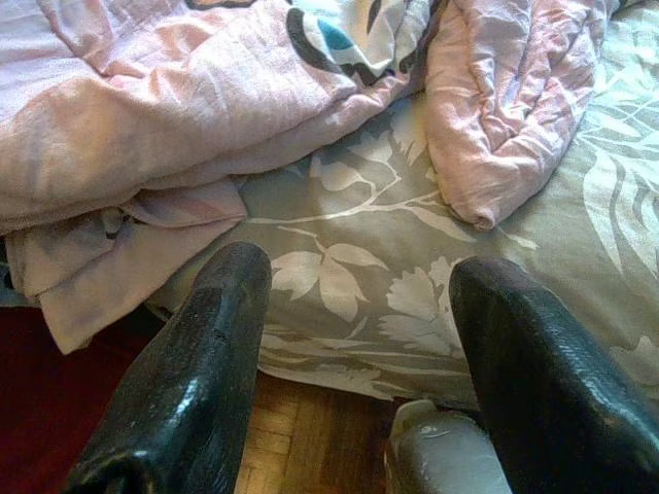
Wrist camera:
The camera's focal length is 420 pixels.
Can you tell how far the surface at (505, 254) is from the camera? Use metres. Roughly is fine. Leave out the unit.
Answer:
0.26
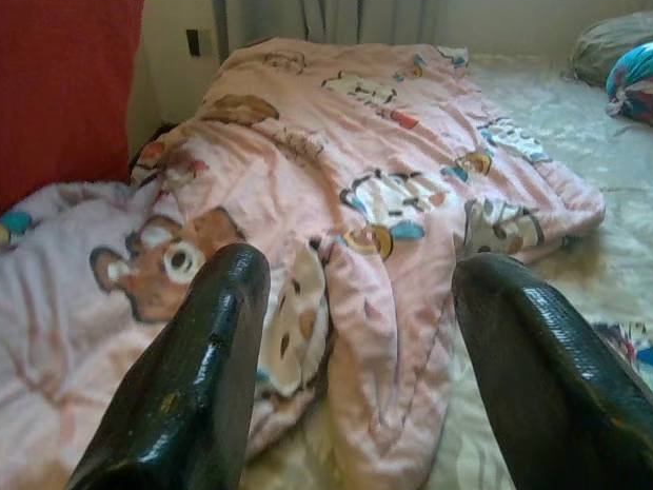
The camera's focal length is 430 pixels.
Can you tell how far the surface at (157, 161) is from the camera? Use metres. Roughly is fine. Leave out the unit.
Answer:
0.81
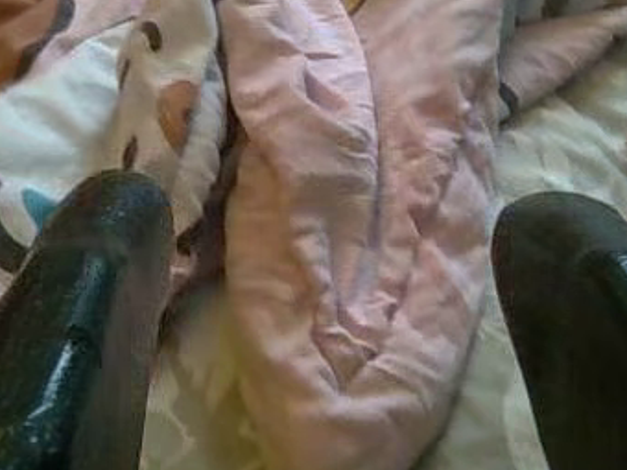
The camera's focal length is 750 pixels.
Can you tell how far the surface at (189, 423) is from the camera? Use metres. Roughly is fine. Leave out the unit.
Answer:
0.28
